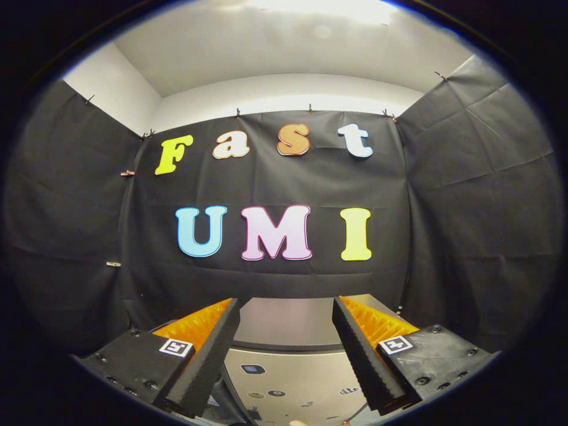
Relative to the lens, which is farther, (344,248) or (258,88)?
(258,88)

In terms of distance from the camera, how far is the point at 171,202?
3.464ft

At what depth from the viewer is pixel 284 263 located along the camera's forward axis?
0.913 m

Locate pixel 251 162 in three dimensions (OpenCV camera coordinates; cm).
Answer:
(-18.6, -33.5, 107.4)

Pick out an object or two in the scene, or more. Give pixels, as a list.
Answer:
- washing machine (287,367)
- bright light (329,8)

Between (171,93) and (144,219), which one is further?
(171,93)

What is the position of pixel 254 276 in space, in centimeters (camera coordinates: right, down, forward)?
(-15.0, 35.8, 90.9)

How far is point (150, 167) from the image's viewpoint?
115.3 centimetres

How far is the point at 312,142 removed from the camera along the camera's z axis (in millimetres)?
1065

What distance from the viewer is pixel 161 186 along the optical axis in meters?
1.095

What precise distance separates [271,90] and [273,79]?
308 mm

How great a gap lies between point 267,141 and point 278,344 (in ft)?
3.731

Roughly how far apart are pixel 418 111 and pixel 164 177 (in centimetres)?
166.6

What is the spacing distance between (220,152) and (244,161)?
0.198 metres

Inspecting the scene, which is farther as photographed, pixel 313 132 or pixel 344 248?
pixel 313 132

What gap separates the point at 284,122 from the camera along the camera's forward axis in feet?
3.727

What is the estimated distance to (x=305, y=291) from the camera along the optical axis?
2.830ft

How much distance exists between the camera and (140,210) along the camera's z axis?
1.060 meters
